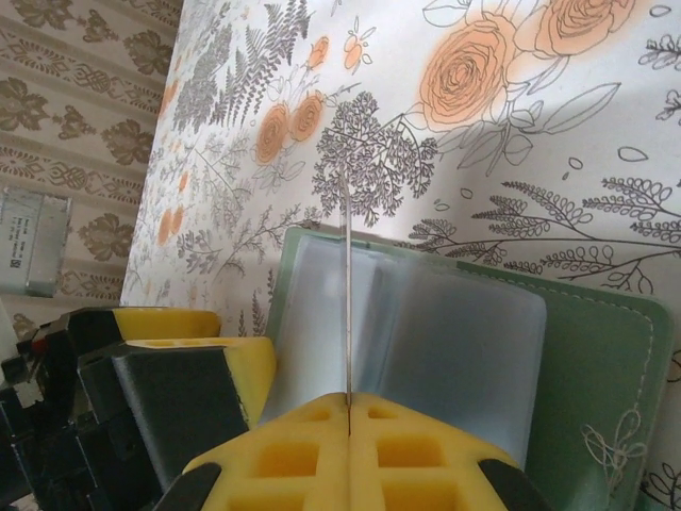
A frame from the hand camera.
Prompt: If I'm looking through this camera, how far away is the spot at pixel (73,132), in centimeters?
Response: 55.8 centimeters

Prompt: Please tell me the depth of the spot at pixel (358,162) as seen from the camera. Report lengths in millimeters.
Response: 188 millimeters

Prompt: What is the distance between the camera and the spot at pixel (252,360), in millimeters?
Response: 169 millimeters

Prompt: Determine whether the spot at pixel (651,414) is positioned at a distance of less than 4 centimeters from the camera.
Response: nope

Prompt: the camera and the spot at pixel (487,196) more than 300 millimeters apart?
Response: nope

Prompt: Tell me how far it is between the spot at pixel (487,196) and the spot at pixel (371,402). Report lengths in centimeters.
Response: 7.9 centimeters

